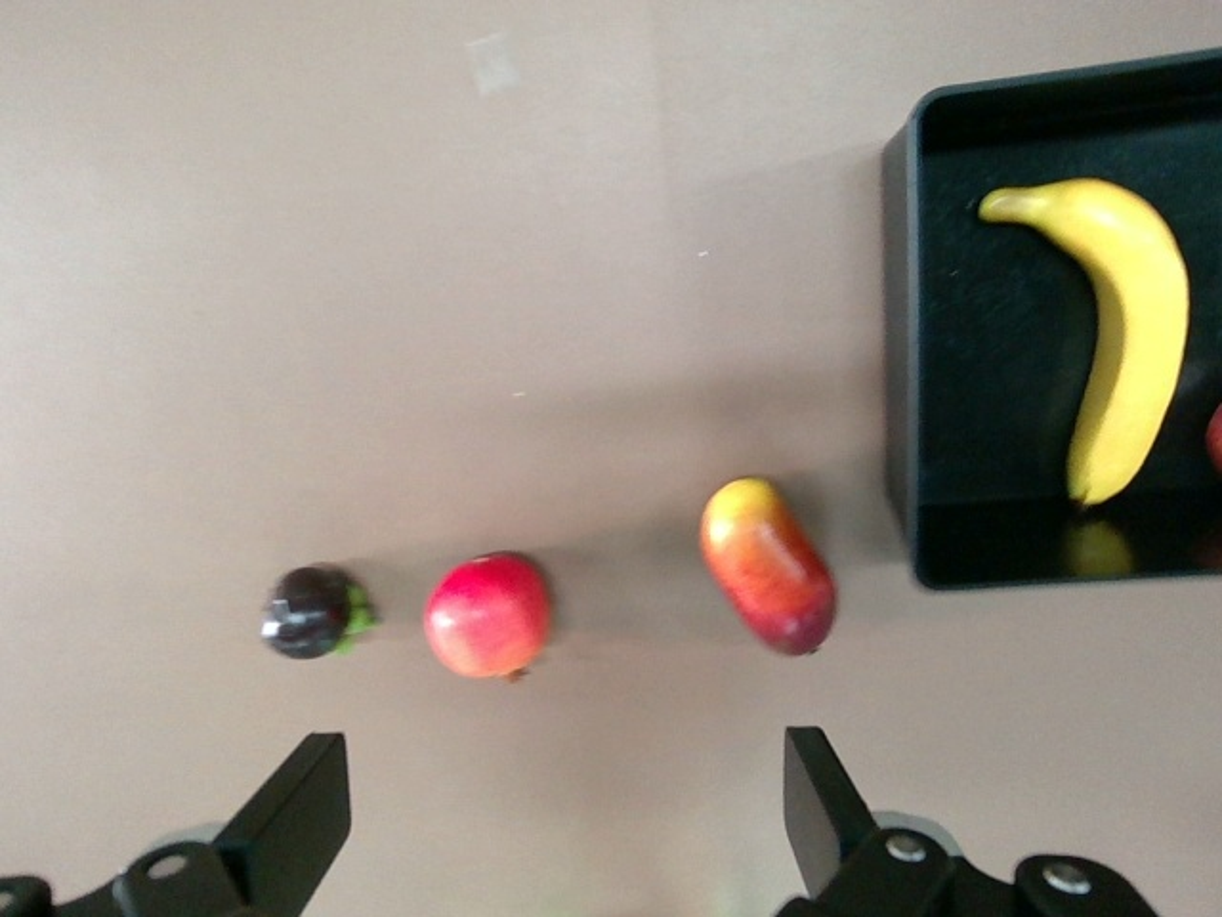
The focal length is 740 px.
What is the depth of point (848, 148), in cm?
41.1
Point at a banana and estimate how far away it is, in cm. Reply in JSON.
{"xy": [1117, 325], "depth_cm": 40.7}
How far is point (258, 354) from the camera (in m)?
0.491
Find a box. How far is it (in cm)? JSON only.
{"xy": [898, 383], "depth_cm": 41.0}
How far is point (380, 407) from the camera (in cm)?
49.3
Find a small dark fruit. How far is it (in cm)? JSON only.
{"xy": [310, 612], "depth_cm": 48.3}
